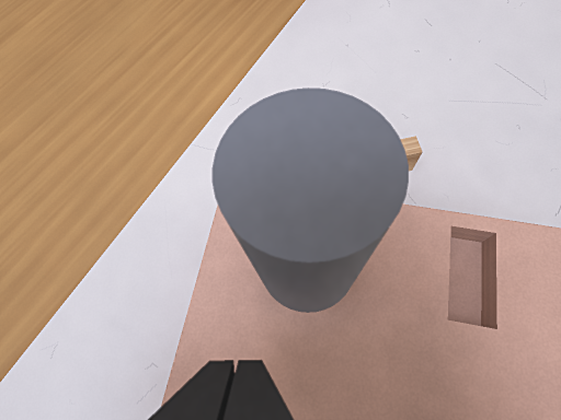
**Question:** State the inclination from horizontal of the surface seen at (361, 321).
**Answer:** Approximately 0 deg.

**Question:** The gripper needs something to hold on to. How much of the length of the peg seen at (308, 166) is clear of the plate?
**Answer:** Approximately 6.8 cm.

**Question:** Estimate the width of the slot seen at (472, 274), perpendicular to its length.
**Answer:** Approximately 1.5 cm.

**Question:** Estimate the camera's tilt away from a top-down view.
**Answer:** Approximately 22 deg.

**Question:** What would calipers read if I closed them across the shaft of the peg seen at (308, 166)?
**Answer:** Approximately 3.2 cm.

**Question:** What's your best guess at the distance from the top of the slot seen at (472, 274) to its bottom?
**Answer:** Approximately 1.1 cm.

